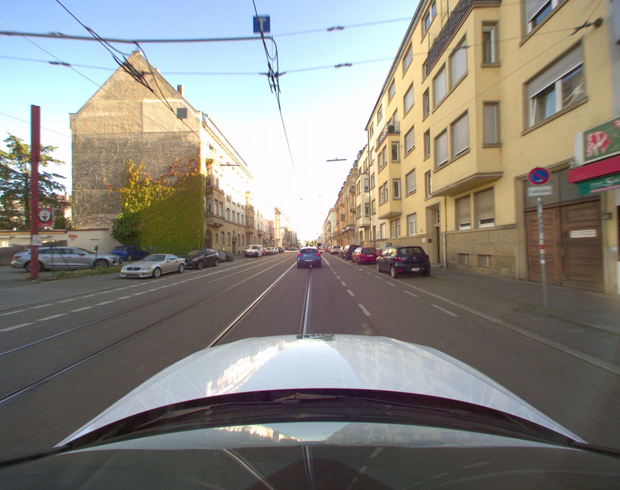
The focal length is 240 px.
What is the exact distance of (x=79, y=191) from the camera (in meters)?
27.0

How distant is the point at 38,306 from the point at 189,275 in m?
6.95

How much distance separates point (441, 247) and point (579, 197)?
7.21m

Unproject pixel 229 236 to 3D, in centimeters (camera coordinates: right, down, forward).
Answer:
(-1212, -125, 3594)

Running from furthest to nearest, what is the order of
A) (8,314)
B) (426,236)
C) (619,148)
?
(426,236)
(8,314)
(619,148)

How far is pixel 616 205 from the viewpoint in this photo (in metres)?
5.75

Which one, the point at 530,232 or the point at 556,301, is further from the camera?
the point at 530,232

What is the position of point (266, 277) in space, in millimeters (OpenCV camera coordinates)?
(-2150, 1592, 11649)

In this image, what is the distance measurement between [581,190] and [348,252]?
20030 millimetres

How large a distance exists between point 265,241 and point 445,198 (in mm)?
43483

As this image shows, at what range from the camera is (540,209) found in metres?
7.93

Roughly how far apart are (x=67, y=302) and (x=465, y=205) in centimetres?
1654

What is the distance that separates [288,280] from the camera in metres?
10.8

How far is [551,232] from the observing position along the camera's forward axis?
299 inches

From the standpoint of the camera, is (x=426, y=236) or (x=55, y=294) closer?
(x=55, y=294)

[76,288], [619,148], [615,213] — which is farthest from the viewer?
[76,288]

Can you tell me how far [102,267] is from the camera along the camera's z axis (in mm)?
15451

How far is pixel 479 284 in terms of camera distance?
8.30m

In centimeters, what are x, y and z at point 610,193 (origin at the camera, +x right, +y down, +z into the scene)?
(758, -127, 589)

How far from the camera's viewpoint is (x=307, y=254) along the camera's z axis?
51.7 feet

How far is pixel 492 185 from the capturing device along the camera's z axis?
9.79 metres

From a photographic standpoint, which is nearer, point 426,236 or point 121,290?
point 121,290

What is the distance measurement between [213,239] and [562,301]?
3036 centimetres
